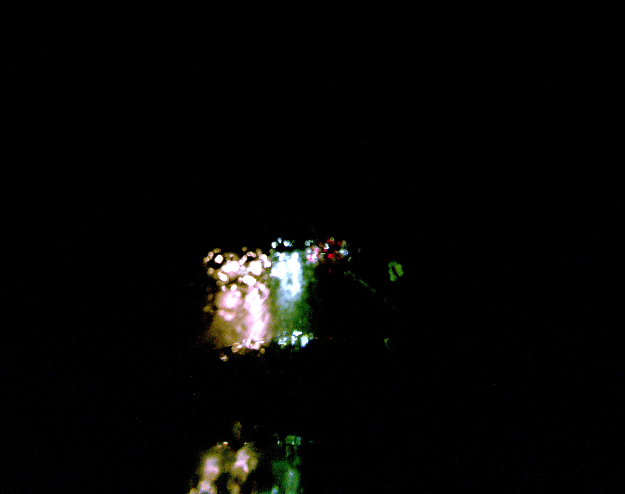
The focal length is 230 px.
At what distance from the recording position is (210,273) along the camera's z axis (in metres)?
15.1

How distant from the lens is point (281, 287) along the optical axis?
29.4 ft

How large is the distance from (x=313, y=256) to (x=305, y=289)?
15.9 m

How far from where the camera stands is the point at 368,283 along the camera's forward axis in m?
9.37

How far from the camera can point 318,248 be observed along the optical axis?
24593 millimetres

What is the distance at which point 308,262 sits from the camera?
80.4ft

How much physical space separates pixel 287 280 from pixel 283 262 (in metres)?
17.7

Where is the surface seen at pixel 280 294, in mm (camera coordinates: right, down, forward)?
(-1225, 1607, 7849)

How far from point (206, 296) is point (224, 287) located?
1649mm

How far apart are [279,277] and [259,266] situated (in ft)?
3.69

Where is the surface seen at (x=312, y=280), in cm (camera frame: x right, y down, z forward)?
(-21, 160, 1097)

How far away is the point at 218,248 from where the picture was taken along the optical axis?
35617 millimetres

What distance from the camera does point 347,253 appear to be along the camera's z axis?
3321 centimetres

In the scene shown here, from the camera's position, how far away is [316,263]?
80.3 feet

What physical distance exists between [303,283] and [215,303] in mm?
4091

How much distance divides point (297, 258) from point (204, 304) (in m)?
22.2

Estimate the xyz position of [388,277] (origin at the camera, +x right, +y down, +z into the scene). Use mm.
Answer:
(2550, 1108, 8284)

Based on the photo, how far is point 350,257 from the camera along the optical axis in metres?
29.0
